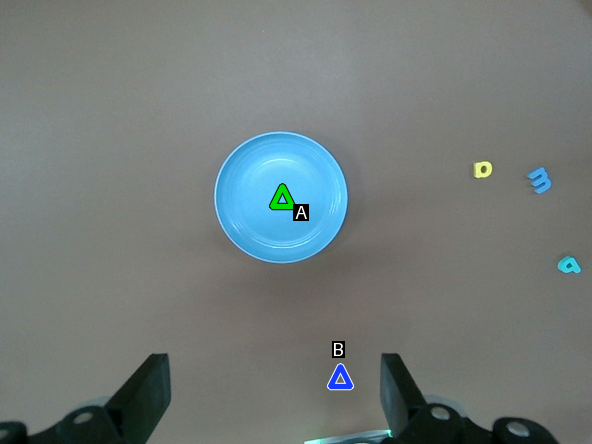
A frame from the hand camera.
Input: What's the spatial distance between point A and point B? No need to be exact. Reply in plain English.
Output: They're about 331 mm apart.
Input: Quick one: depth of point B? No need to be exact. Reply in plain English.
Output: About 624 mm.
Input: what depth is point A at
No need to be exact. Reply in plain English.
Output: Roughly 547 mm.
